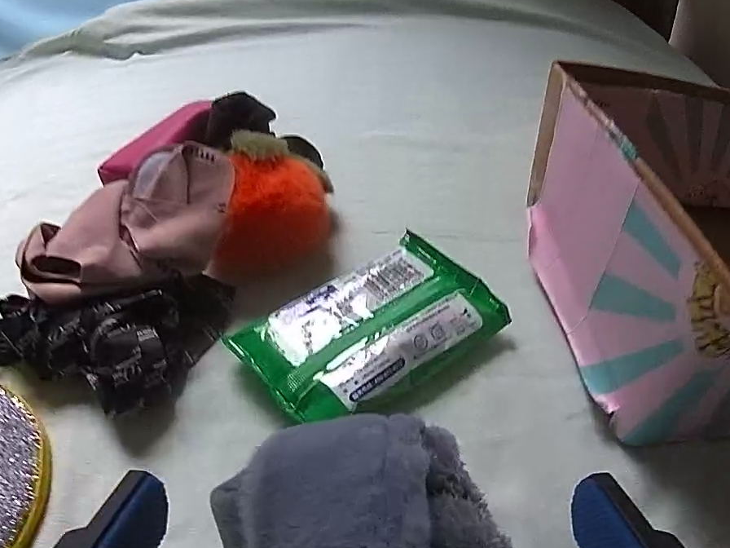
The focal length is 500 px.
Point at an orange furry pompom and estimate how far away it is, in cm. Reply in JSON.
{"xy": [276, 220], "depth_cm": 24.0}
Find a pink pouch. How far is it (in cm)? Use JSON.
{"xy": [186, 125], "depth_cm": 28.9}
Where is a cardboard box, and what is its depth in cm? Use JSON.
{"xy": [679, 312], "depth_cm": 15.3}
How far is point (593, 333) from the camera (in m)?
0.218
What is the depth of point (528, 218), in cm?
29.3
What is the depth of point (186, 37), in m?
0.491
